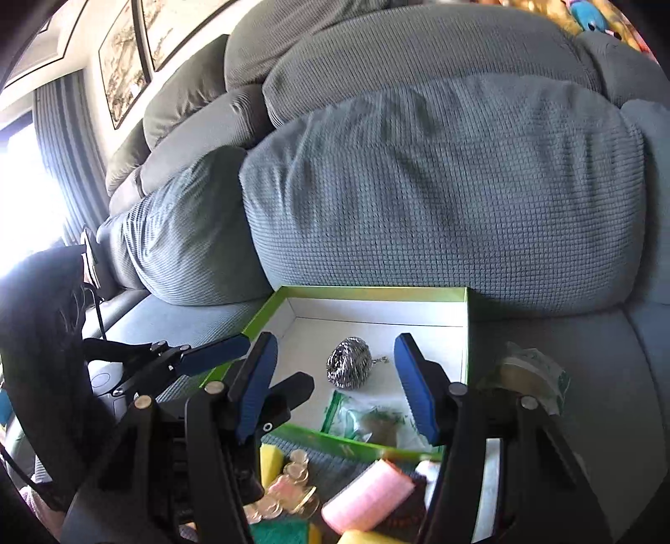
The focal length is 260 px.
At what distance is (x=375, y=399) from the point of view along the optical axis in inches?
10.36

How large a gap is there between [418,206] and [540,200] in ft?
0.487

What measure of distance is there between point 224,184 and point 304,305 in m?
0.270

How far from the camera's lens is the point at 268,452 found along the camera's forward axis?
20.3cm

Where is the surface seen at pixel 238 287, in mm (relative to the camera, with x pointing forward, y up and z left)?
(506, -31, 204)

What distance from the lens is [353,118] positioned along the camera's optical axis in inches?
12.08

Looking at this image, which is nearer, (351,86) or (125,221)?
(351,86)

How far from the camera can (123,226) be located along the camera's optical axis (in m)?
0.715

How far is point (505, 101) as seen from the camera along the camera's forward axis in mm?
212

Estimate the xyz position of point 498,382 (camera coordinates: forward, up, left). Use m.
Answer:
(0.196, -0.106, -0.156)

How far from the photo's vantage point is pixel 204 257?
1.556ft

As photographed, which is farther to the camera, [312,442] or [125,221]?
[125,221]

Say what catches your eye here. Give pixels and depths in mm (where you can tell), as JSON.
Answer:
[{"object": "yellow sponge", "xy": [270, 460], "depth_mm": 194}, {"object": "pink roller", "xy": [368, 493]}, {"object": "clear green-printed bag", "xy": [368, 418]}, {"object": "steel wool scrubber", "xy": [349, 365], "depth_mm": 269}, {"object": "green-rimmed white box", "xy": [368, 290], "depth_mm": 341}, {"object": "wrapped packet", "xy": [527, 376], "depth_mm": 179}]

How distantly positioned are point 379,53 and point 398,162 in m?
0.247

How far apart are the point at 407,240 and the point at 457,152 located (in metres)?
0.123

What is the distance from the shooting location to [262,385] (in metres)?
0.091

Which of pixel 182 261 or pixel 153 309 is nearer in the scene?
pixel 182 261

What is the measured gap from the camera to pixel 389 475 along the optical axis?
145 millimetres
